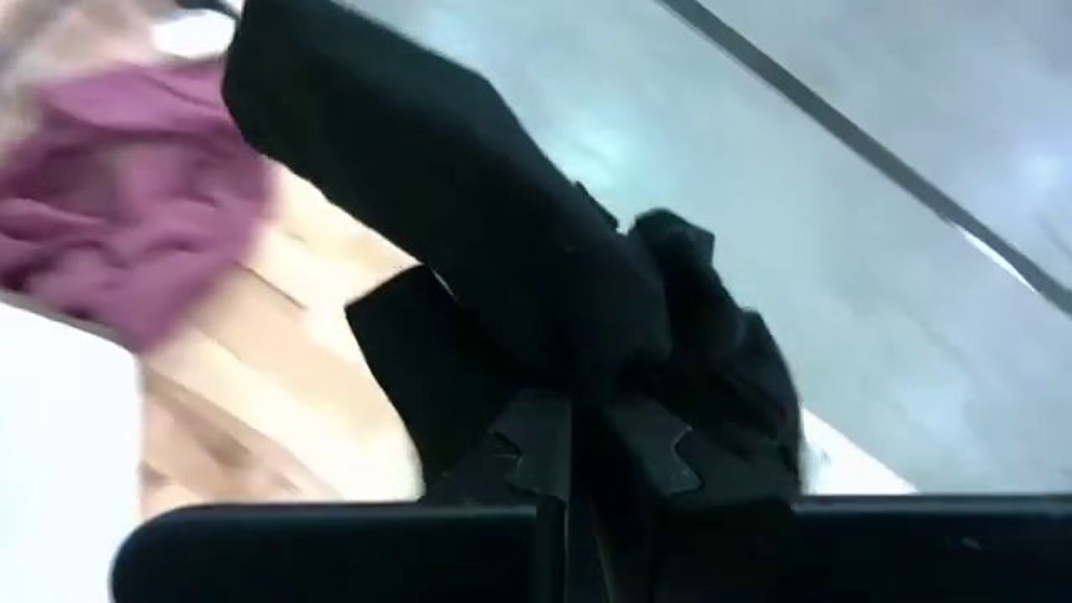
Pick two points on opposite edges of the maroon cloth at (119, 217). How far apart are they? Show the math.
Real span ≈ 19.8 cm
Endpoints: (72, 316), (193, 64)
Span in the image = √((193 − 72)² + (316 − 64)²) = 280 px
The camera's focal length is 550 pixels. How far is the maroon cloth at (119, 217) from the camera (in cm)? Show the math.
Distance = focal length × real span / span in the image = 550 × 19.8 / 280 = 38.9 cm
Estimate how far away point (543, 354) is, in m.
0.125
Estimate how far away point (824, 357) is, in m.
1.426
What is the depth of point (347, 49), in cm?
12.3
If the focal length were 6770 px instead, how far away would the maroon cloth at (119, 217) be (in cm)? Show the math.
Distance = focal length × real span / span in the image = 6770 × 19.8 / 280 = 478.7 cm
